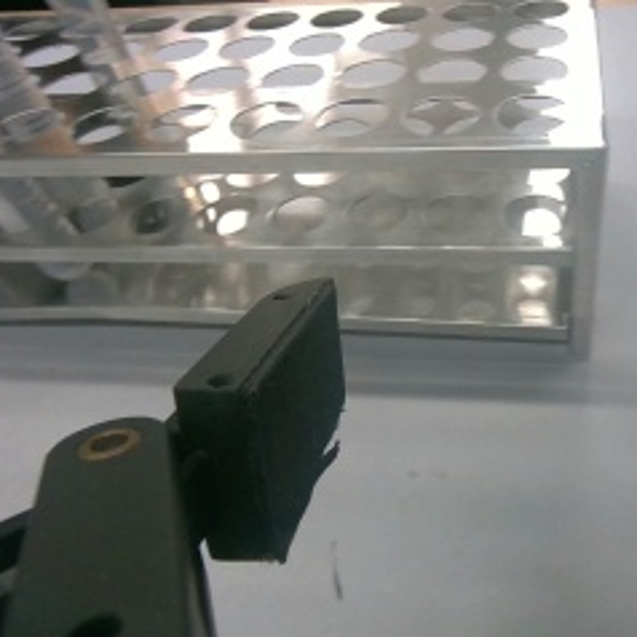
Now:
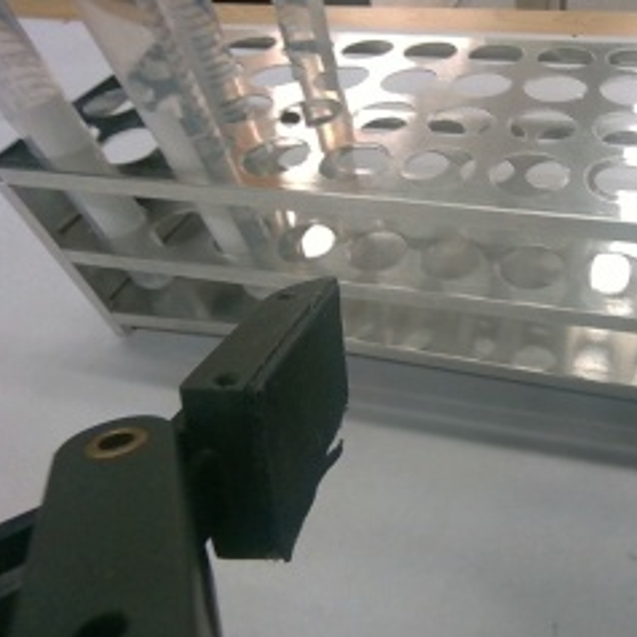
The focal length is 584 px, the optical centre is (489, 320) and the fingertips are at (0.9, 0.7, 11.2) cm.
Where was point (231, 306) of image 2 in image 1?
[66, 288]
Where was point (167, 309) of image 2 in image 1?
out of view
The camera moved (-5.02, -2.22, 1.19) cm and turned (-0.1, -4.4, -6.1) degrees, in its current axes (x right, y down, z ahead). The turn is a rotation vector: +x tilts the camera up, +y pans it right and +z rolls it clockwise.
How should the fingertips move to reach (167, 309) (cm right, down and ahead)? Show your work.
Same point in image 1: out of view, so can't triangulate
Estimated depth ≈ 20.4 cm
Right of the camera = (x − centre x) × depth ÷ focal length = (167 − 489) × 20.4 ÷ 584 = -11.2 cm
Down from the camera = (y − centre y) × depth ÷ focal length = (309 − 320) × 20.4 ÷ 584 = -0.4 cm
Offset = (right, down, depth) − fingertips = (-11.2, -0.4, 20.4) − (0.9, 0.7, 11.2) = (-12.1, -1.1, 9.2) cm
Between the fingers? no
